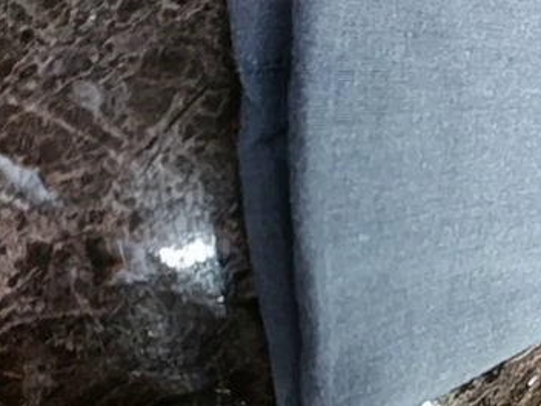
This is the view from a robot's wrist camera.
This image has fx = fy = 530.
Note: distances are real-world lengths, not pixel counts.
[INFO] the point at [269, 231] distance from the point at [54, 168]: 3.9 cm.
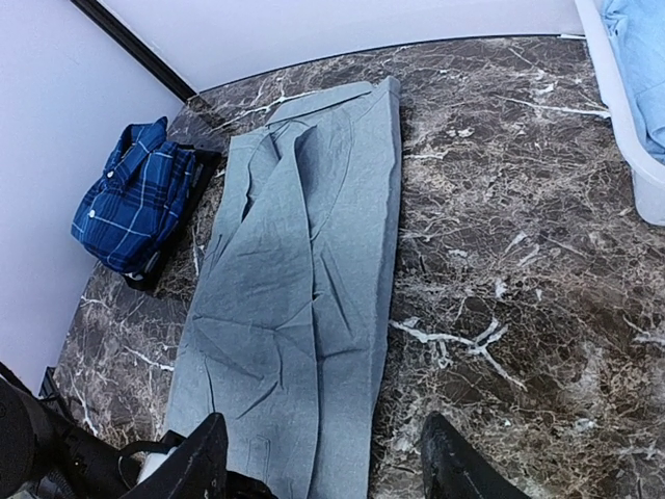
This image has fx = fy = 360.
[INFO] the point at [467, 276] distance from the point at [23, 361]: 83.5 cm.
